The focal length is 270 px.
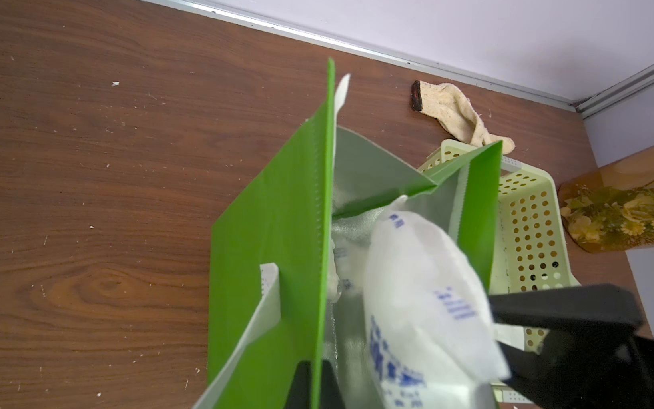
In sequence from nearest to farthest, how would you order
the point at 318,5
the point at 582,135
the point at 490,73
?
1. the point at 318,5
2. the point at 490,73
3. the point at 582,135

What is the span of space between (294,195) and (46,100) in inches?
14.96

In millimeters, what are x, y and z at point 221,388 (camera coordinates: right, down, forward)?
(-35, 56, 83)

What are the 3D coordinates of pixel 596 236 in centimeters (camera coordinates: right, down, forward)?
(48.7, 5.4, 52.9)

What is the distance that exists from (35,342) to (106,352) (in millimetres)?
62

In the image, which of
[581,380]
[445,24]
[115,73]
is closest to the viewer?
[581,380]

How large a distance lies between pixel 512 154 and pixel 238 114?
0.535 metres

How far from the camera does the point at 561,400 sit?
129 mm

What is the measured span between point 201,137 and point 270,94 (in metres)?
0.125

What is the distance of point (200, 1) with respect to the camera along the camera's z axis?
412 mm

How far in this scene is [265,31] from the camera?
0.443 meters

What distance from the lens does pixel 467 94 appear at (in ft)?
1.903

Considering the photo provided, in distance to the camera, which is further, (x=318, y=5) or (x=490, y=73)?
(x=490, y=73)

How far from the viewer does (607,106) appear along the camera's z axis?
67.7 centimetres

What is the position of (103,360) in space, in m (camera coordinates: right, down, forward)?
(-0.223, 0.144, 0.244)

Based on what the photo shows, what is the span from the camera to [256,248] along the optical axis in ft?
0.514

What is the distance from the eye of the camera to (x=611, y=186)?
0.513 metres

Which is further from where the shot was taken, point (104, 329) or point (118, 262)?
point (118, 262)

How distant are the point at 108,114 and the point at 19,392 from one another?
282 millimetres

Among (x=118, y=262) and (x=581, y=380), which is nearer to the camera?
(x=581, y=380)

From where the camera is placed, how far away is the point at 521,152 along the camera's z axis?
589 mm

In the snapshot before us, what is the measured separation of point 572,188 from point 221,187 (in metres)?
0.657

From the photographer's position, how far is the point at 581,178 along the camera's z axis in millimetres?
566
